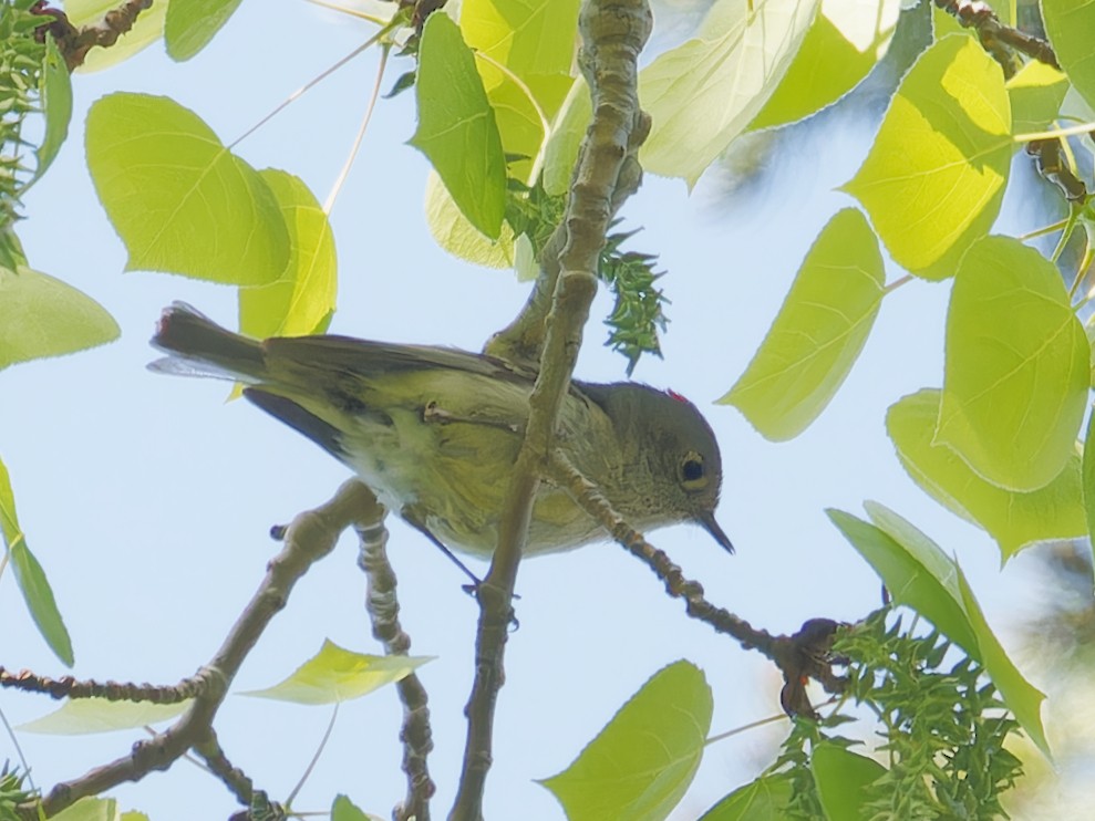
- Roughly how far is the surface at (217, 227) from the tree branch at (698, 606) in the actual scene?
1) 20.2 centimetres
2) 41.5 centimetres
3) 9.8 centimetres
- 3) 9.8 centimetres
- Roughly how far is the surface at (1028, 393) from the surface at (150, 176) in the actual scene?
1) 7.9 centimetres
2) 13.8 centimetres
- 2) 13.8 centimetres
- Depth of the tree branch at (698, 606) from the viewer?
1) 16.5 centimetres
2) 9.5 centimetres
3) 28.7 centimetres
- 3) 28.7 centimetres
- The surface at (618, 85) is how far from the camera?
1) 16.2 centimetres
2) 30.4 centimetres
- 2) 30.4 centimetres
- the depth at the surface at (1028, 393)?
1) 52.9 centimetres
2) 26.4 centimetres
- 2) 26.4 centimetres
